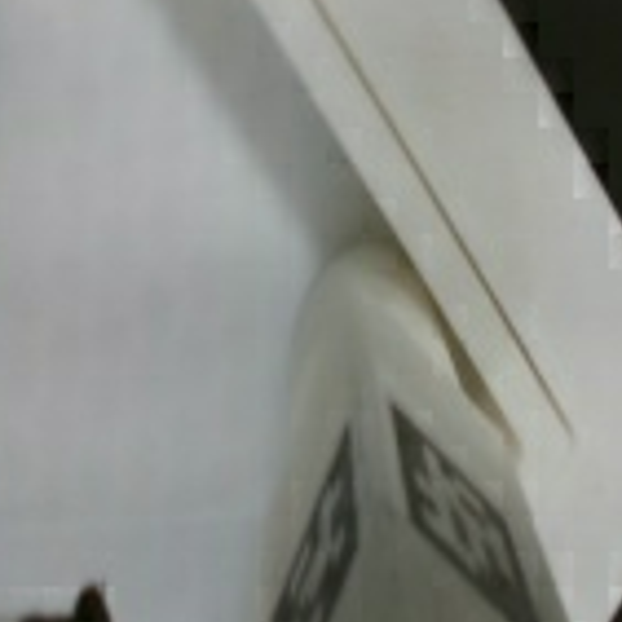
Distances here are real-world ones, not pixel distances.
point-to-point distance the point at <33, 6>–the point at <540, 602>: 113 mm.
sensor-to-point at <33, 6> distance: 140 mm.
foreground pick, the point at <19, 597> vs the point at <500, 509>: The point at <500, 509>.
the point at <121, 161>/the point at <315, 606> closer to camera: The point at <315, 606>.
